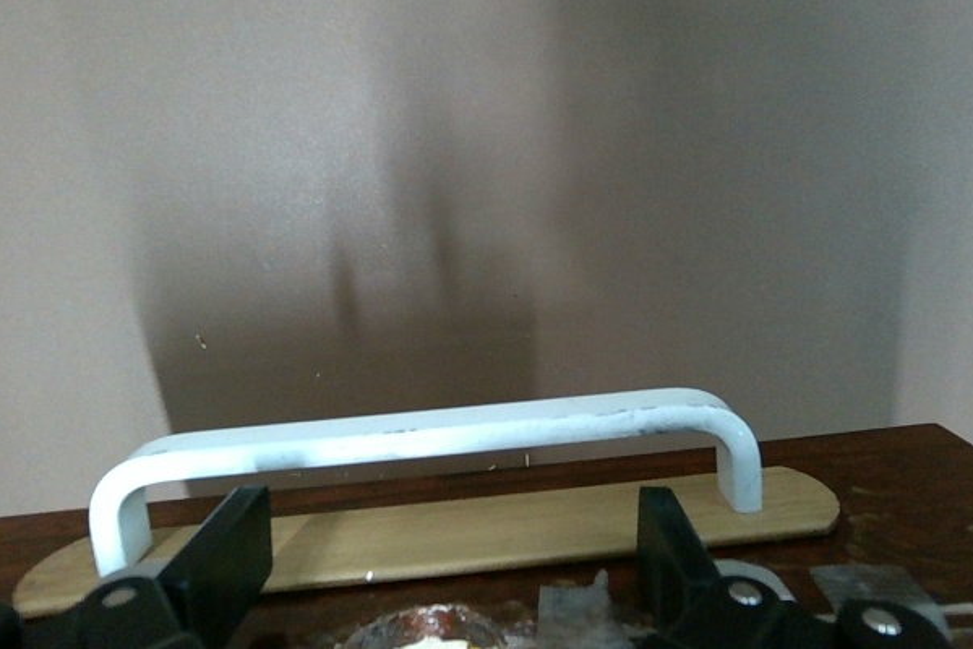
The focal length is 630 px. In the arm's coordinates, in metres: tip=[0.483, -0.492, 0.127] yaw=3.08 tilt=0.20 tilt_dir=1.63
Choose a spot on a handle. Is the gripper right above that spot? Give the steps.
Handle: pixel (428, 438)
Where the gripper would land: (466, 320)
Error right in the picture ≈ -0.005 m
Error up in the picture ≈ 0.023 m, after correcting for the viewing angle (in raw pixels, the point is below the landing spot)
Picture right, in the arm's axes = (cos(yaw), sin(yaw)) = (cos(3.08), sin(3.08)) = (-0.998, 0.062)
Picture up, in the arm's axes = (-sin(yaw), cos(yaw)) = (-0.062, -0.998)
Move = error right × picture right + error up × picture up = -0.005 × (-0.998, 0.062) + 0.023 × (-0.062, -0.998) = (0.004, -0.023) m
New position = tip + move = (0.483, -0.492) + (0.004, -0.023) = (0.487, -0.515) m
Distance to move = √(0.004² + (-0.023)²) = 0.023 m
Lined up (within 0.02 m)? 0.023 ≥ 0.02, so no
